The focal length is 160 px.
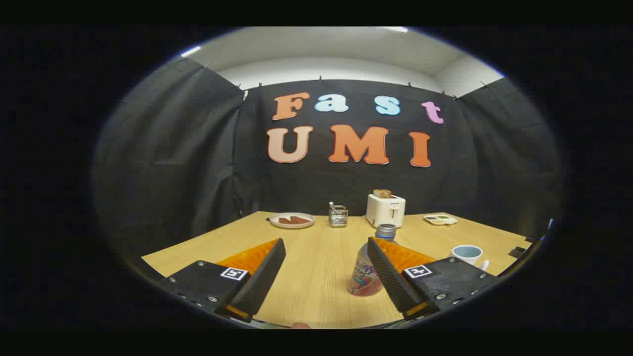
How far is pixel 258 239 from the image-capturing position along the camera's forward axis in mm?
489

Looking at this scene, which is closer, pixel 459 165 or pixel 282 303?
pixel 282 303

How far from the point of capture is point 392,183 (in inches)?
32.20

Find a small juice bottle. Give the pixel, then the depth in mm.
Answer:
(366, 270), 201 mm

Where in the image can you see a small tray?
[440, 219]

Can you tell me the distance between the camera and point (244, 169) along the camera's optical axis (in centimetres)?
90.1

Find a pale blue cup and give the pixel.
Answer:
(467, 254)

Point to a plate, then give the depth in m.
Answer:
(291, 220), 0.711 m

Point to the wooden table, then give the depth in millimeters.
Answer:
(317, 267), 324 millimeters

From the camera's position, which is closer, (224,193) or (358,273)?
(358,273)

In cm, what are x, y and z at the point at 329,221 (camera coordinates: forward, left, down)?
(68.6, -4.1, 18.5)

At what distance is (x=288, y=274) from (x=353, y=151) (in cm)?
73.5

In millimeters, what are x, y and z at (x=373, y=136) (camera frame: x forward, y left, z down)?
(819, -289, -303)

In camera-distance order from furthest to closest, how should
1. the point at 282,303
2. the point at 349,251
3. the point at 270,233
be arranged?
the point at 270,233 > the point at 349,251 > the point at 282,303

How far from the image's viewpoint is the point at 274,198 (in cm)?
92.2

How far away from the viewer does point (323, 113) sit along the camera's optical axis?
0.849 m

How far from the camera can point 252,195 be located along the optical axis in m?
0.924

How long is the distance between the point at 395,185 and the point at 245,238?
0.774 m

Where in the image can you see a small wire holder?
[338, 216]

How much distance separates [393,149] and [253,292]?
91.0 cm

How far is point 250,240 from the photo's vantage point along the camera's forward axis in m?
0.473

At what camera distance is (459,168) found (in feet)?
2.378

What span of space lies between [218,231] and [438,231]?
89.1 centimetres
